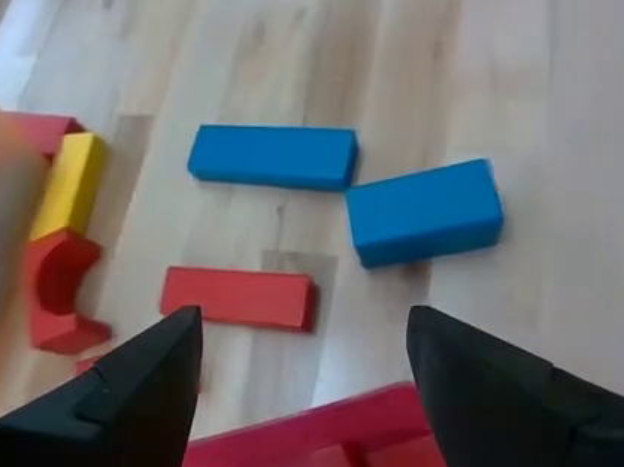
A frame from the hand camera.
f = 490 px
the red block at (247,297) less than 200 mm from the end effector fingertips
A: No
B: Yes

B

What left/right and up/down correction puts the blue block at (426,214) dead ahead of the jaws?
A: left: 58 mm and up: 1 mm
B: right: 58 mm and up: 1 mm

B

Determine whether the yellow block at (73,175) is positioned to the right of the gripper in the frame.
A: No
B: Yes

A

